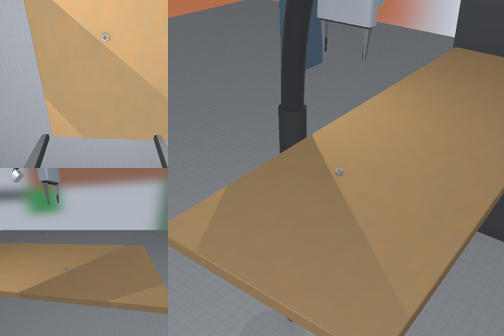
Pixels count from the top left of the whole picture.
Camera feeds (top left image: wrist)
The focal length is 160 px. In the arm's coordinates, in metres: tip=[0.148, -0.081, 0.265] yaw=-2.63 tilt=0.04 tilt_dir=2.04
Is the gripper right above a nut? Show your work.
Nut: at (105, 38)
Going straight down, the gripper lands at: (102, 30)
Gap right in the image ≈ 0.008 m
Gap up in the image ≈ -0.019 m
Image right, in the arm's axes = (cos(yaw), sin(yaw)) = (cos(-2.63), sin(-2.63)) = (-0.872, -0.490)
Image up, in the arm's axes = (-sin(yaw), cos(yaw)) = (0.490, -0.872)
Move = gap right · image right + gap up · image up = 0.008 · (-0.872, -0.490) + (-0.019) · (0.490, -0.872) = (-0.016, 0.013) m
Target = tip + move = (0.148, -0.081) + (-0.016, 0.013) = (0.132, -0.068) m
Distance to move = √((-0.016)² + 0.013²) = 0.021 m
Lined up (within 0.02 m)? 0.021 ≥ 0.02, so no
